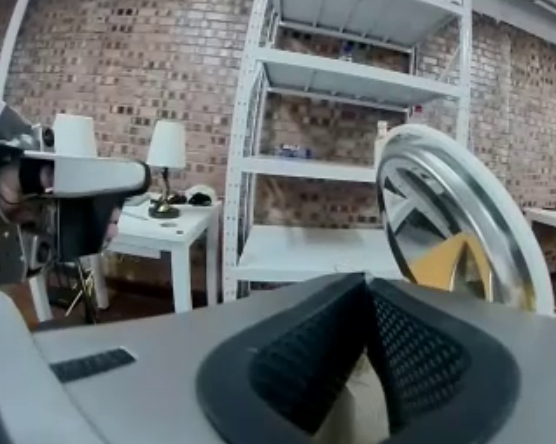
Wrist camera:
### What depth does the camera see the surface at (525, 142) at? Roughly is fine. Don't use digits.
One hundred thirty-nine centimetres

### depth of the surface at (187, 39)
Roughly is fine. Don't use digits.
One hundred forty-seven centimetres

### In this photo, does the surface at (170, 49) lie less than 100 centimetres from the point the shot was taken from?
No

### Is the surface at (252, 41) nearer the camera than the surface at (186, 193), or is it the reverse?
The surface at (252, 41)

### Let me know the depth of the surface at (523, 128). Roughly is fine. Don't use digits.
One hundred thirty-six centimetres

